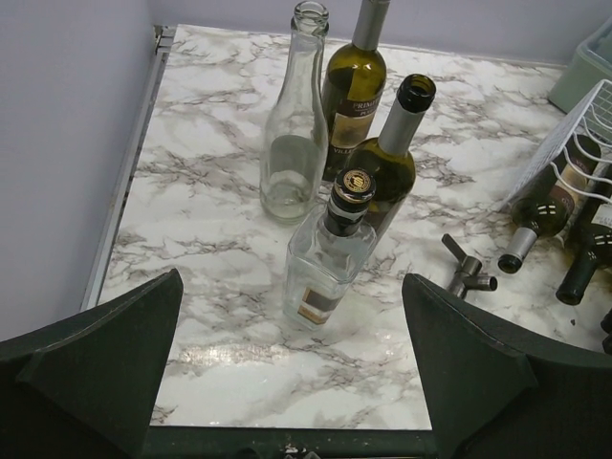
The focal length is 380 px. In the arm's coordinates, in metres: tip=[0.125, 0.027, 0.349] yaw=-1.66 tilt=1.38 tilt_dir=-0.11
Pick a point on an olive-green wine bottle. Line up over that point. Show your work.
Olive-green wine bottle: pixel (383, 155)
Going straight down, the gripper lands at: (272, 387)
Error right in the picture ~ 0.090 m
Error up in the picture ~ 0.178 m
Picture right, in the arm's axes = (cos(yaw), sin(yaw)) = (cos(-1.66), sin(-1.66)) = (-0.089, -0.996)
Picture up, in the arm's axes = (-sin(yaw), cos(yaw)) = (0.996, -0.089)
Move = error right * picture right + error up * picture up = 0.090 * (-0.089, -0.996) + 0.178 * (0.996, -0.089) = (0.169, -0.105) m
Target = tip + move = (0.125, 0.027) + (0.169, -0.105) = (0.294, -0.078) m
Distance to move = sqrt(0.169**2 + (-0.105)**2) = 0.199 m
Already lined up (within 0.02 m)? 0.199 >= 0.02, so no
